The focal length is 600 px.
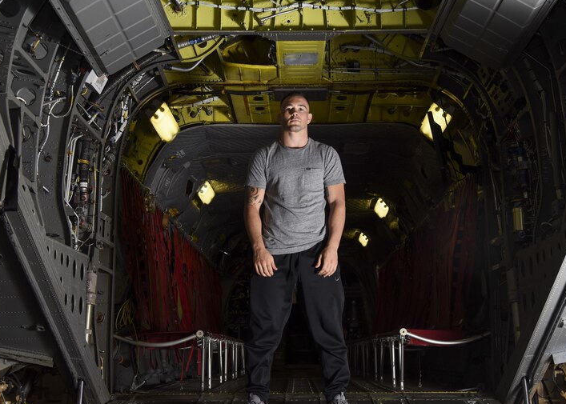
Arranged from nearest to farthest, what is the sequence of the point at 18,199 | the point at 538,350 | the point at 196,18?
the point at 18,199 < the point at 538,350 < the point at 196,18

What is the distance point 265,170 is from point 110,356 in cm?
261

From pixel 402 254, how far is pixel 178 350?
4815mm

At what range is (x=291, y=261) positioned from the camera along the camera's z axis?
402 cm

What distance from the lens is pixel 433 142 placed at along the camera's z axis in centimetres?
766

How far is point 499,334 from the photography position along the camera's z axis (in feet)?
18.0

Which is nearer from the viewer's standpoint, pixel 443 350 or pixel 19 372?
pixel 19 372

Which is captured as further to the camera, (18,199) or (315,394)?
(315,394)

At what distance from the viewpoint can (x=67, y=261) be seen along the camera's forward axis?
15.5 ft

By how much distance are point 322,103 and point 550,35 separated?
3391 mm

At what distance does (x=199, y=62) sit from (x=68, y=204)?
2.19 m

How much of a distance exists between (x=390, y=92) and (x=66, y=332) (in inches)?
177

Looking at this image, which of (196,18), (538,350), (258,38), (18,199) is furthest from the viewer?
(258,38)

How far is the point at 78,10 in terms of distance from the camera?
14.3 feet

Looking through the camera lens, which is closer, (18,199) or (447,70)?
(18,199)

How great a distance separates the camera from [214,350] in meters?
9.36

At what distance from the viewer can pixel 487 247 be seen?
600 cm

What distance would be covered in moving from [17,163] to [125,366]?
374 centimetres

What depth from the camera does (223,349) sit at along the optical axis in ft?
34.5

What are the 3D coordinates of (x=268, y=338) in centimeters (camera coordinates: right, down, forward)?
(-9, 89, 392)

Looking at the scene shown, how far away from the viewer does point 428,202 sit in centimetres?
955

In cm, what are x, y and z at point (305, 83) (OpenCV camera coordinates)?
(26, -137, 697)

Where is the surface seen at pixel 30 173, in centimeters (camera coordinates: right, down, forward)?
(-182, -21, 435)
